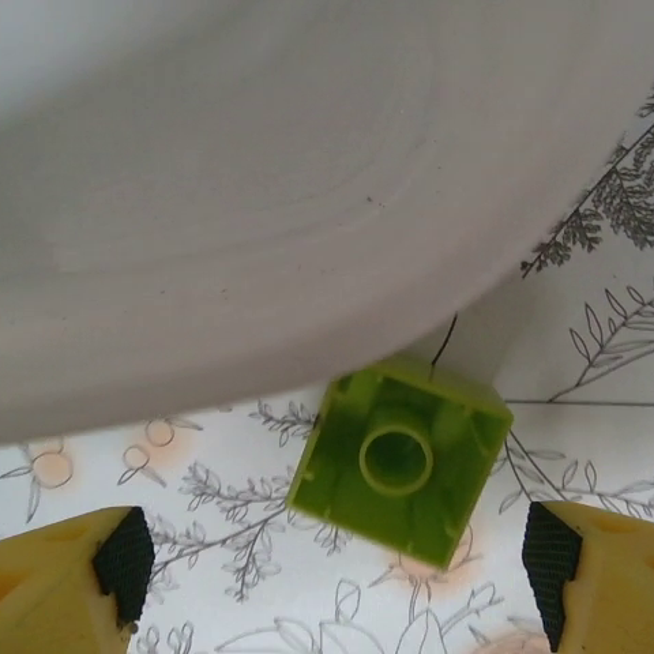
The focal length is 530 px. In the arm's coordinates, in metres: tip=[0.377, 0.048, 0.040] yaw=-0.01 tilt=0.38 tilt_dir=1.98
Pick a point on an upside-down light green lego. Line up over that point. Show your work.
Upside-down light green lego: at (397, 459)
Going straight down, the gripper lands at: (341, 521)
Gap right in the image: about 0.010 m
Gap up in the image: about 0.009 m
Image right, in the arm's axes = (cos(yaw), sin(yaw)) = (cos(-0.01), sin(-0.01)) = (1.000, -0.010)
Image up, in the arm's axes = (-sin(yaw), cos(yaw)) = (0.010, 1.000)
Move = gap right * image right + gap up * image up = 0.010 * (1.000, -0.010) + 0.009 * (0.010, 1.000) = (0.010, 0.009) m
New position = tip + move = (0.377, 0.048) + (0.010, 0.009) = (0.387, 0.057) m
Length of the move = sqrt(0.010^2 + 0.009^2) = 0.013 m
Lined up before moving (within 0.02 m)? 0.013 < 0.02, so yes
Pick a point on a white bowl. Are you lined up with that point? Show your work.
White bowl: at (235, 179)
Going straight down, the gripper lands at: (341, 521)
Gap right in the image: about -0.024 m
Gap up in the image: about 0.065 m
Image right, in the arm's axes = (cos(yaw), sin(yaw)) = (cos(-0.01), sin(-0.01)) = (1.000, -0.010)
Image up, in the arm's axes = (-sin(yaw), cos(yaw)) = (0.010, 1.000)
Move = gap right * image right + gap up * image up = -0.024 * (1.000, -0.010) + 0.065 * (0.010, 1.000) = (-0.023, 0.065) m
New position = tip + move = (0.377, 0.048) + (-0.023, 0.065) = (0.354, 0.113) m
Length of the move = sqrt((-0.023)^2 + 0.065^2) = 0.069 m
Lined up (within 0.02 m)? 0.069 >= 0.02, so no
